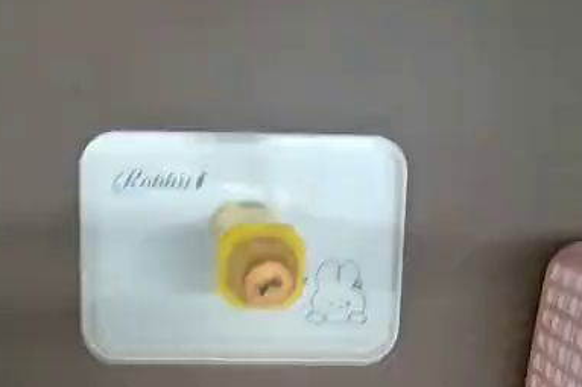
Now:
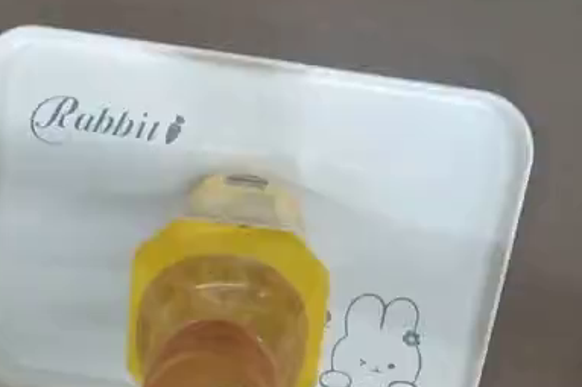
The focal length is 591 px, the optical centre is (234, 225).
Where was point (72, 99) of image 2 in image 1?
[138, 169]
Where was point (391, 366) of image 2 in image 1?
[348, 303]
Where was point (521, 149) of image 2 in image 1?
[399, 166]
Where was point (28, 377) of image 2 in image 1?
[127, 345]
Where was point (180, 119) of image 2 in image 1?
[204, 173]
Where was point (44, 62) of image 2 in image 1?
[120, 152]
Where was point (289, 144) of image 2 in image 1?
[268, 180]
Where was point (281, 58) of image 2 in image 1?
[257, 132]
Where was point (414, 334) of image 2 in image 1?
[358, 281]
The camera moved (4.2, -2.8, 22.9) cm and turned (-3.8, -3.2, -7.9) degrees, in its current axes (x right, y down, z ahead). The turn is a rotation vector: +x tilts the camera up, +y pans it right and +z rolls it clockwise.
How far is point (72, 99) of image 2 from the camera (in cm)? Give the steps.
Same point in image 1: (138, 169)
Lens distortion: small
Corrected for the turn = (138, 169) rotated by (3.8, 3.2, 7.9) degrees = (182, 119)
Parallax in x = 182 - 72 = 110 px
Pixels from centre = 182 - 234 = -52 px
Depth = (focal length * move right - pixels from centre * move ahead) / parallax = (591 * 4.2 - (-52) * 22.9) / 110 = (2482.2 - (-1190.8)) / 110 = 3673 / 110 = 33.4 cm
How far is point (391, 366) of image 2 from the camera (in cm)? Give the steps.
Same point in image 1: (348, 303)
Lens distortion: small
Corrected for the turn = (348, 303) rotated by (3.8, 3.2, 7.9) degrees = (372, 281)
Parallax in y = 281 - 366 = -85 px
Pixels from centre = 281 - 225 = 56 px
Depth = (focal length * move down - pixels from centre * move ahead) / parallax = (591 * (-2.8) - 56 * 22.9) / (-85) = (-1654.8 - 1282.4) / (-85) = -2937.2 / (-85) = 34.6 cm
